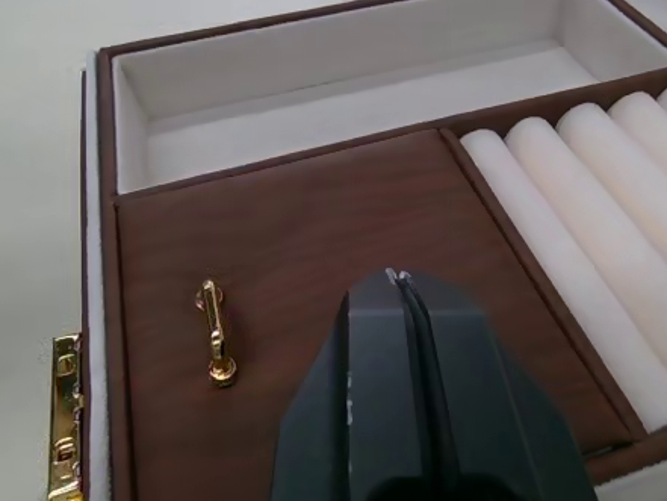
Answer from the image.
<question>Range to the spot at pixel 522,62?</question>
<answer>19 cm.</answer>
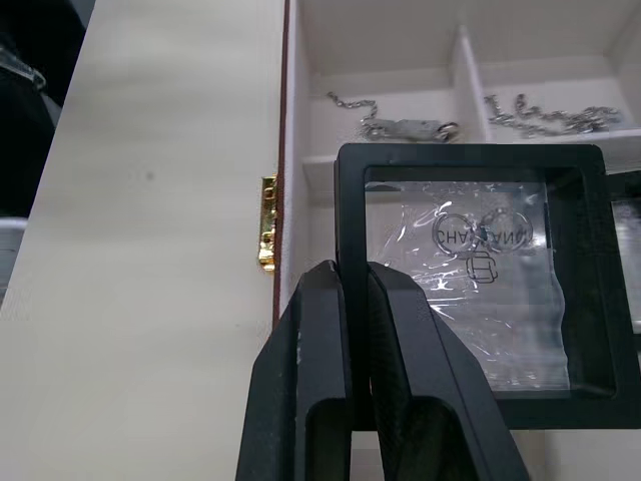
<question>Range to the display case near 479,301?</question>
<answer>10 cm.</answer>
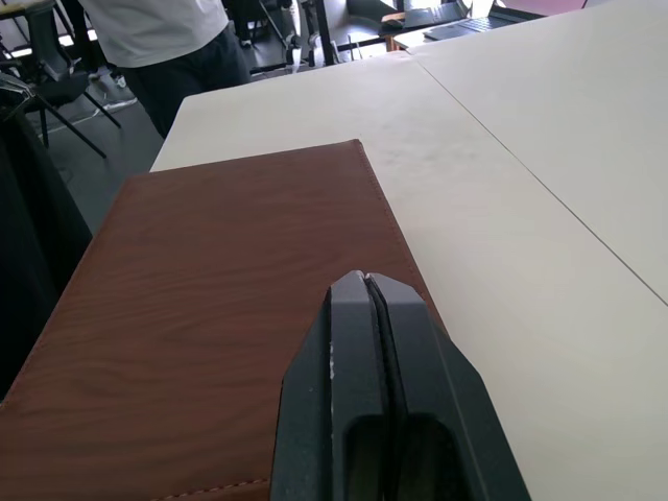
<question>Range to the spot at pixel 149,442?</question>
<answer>13 cm.</answer>
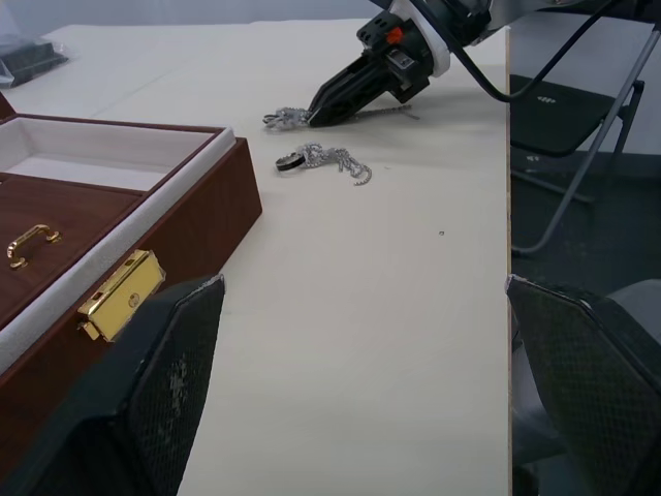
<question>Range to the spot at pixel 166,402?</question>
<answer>6 cm.</answer>
